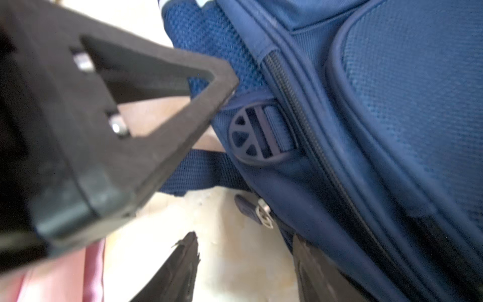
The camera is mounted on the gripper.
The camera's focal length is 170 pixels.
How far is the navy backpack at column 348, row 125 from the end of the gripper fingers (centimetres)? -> About 8.1 centimetres
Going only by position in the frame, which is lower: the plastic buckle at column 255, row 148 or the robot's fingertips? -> The robot's fingertips
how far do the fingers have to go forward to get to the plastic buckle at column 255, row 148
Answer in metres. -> About 0.016 metres
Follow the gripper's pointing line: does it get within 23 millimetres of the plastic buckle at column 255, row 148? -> No
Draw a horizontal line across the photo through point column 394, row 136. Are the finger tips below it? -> Yes
